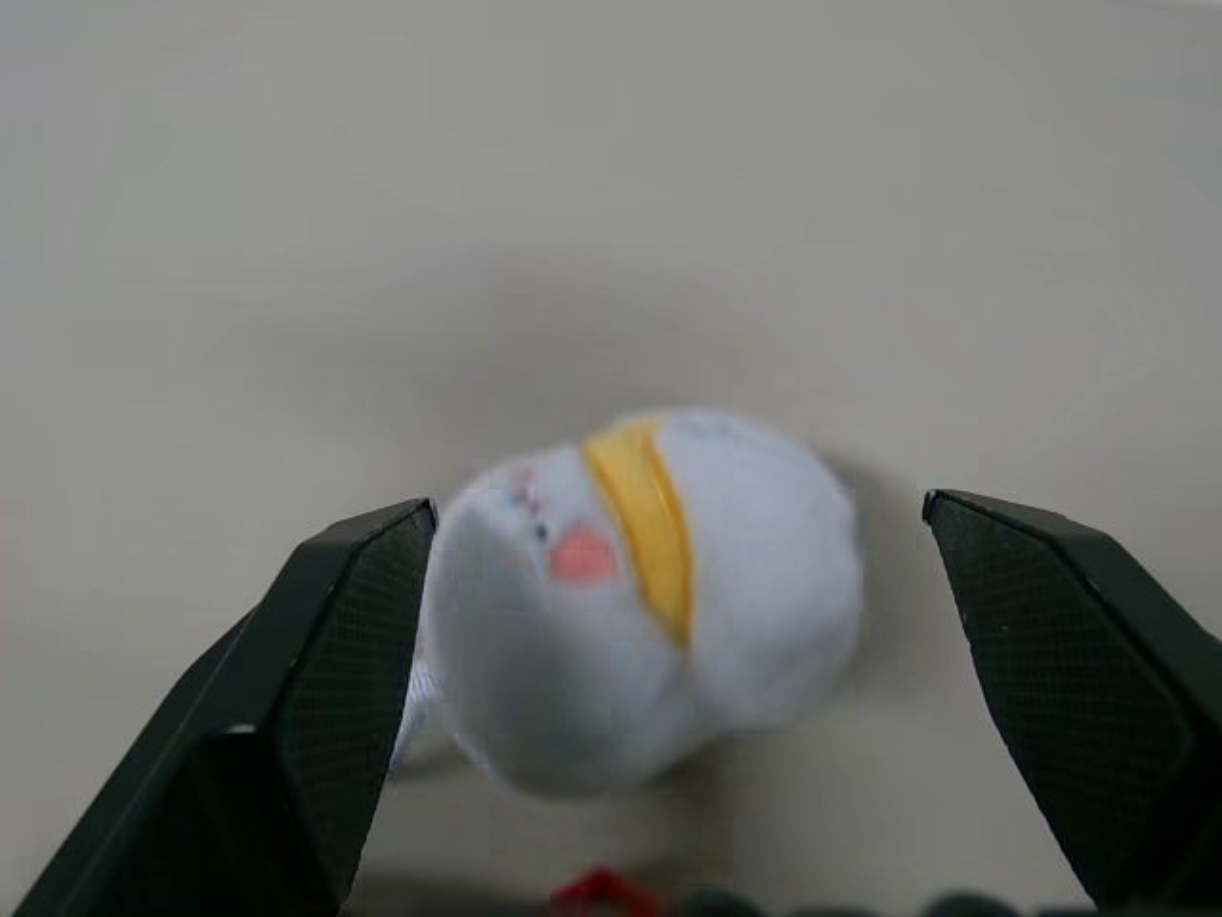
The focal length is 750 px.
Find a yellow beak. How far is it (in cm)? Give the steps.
Position in the image: (625, 463)
Endpoints: (617, 426), (680, 643)
Size in the image = √((680 − 617)² + (643 − 426)²) = 226 px
Actual size ≈ 3.7 cm
Depth = focal length × actual size / size in the image = 750 × 3.7 / 226 = 12.3 cm
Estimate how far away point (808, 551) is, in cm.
11.6
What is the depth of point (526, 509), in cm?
11.7
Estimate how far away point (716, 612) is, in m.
0.112
